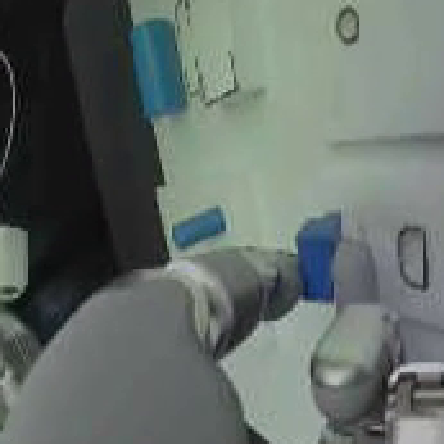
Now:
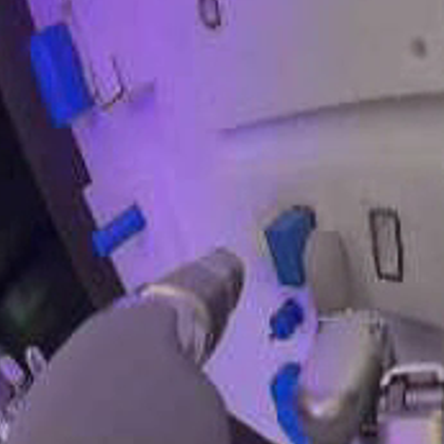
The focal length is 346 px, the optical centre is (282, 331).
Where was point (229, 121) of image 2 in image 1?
[350, 135]
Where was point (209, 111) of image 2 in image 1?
[328, 122]
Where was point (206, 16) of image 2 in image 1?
[342, 31]
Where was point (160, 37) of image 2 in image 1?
[284, 44]
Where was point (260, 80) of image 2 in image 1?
[392, 100]
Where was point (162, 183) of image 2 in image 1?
[254, 190]
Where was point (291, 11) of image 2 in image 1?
[435, 42]
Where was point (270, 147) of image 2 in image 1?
[387, 167]
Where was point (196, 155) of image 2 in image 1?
[300, 166]
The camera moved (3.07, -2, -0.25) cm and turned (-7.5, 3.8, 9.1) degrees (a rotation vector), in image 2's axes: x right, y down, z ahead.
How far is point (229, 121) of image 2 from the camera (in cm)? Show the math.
Same point in image 1: (350, 135)
Lens distortion: too large to triangulate
Estimated depth ≈ 13.8 cm
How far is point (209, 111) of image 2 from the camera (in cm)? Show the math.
Same point in image 1: (328, 122)
Lens distortion: too large to triangulate
Estimated depth ≈ 14.3 cm
